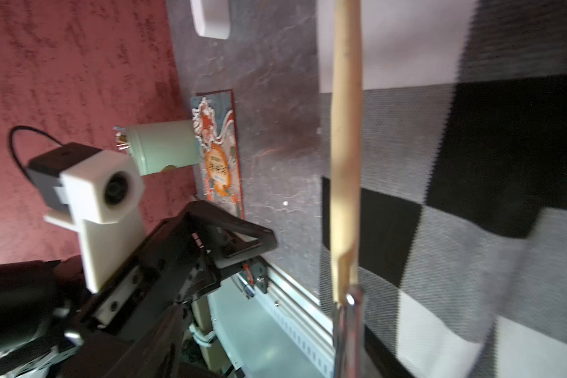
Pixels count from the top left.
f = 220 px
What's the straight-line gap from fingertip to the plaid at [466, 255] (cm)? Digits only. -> 15.5
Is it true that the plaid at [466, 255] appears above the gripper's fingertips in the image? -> yes
